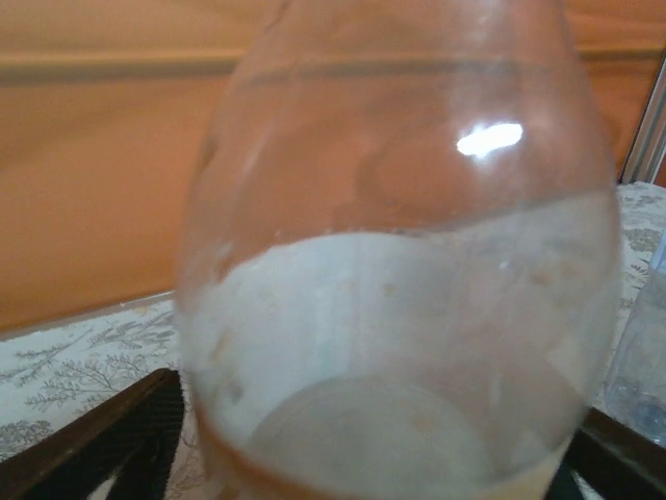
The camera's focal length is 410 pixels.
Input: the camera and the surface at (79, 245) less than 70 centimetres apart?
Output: yes
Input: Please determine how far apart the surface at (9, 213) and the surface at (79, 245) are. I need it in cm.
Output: About 5 centimetres apart.
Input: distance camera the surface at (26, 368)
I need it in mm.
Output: 275 millimetres from the camera.
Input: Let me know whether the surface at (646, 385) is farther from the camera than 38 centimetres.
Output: no
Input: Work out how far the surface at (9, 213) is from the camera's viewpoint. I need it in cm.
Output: About 31 centimetres from the camera.
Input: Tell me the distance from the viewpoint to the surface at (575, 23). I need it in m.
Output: It's roughly 0.49 metres from the lens.
